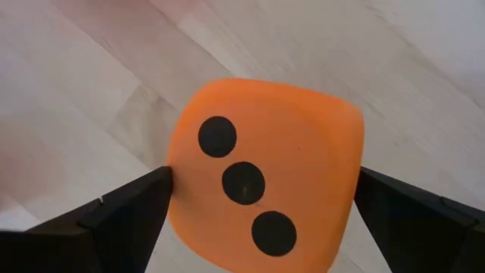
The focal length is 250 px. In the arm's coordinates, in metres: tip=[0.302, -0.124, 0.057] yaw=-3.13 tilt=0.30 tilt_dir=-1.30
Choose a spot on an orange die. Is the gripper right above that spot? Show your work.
Orange die: at (265, 151)
Spot straight below the gripper: (265, 177)
Offset right in the picture: about -0.001 m
Offset up in the picture: about 0.014 m
Picture right, in the arm's axes = (cos(yaw), sin(yaw)) = (cos(-3.13), sin(-3.13)) = (-1.000, -0.012)
Picture up, in the arm's axes = (-sin(yaw), cos(yaw)) = (0.012, -1.000)
Move = offset right * picture right + offset up * picture up = -0.001 * (-1.000, -0.012) + 0.014 * (0.012, -1.000) = (0.001, -0.014) m
Target = tip + move = (0.302, -0.124) + (0.001, -0.014) = (0.303, -0.138) m
Length of the move = sqrt(0.001^2 + (-0.014)^2) = 0.014 m
Lined up (within 0.02 m)? 0.014 < 0.02, so yes
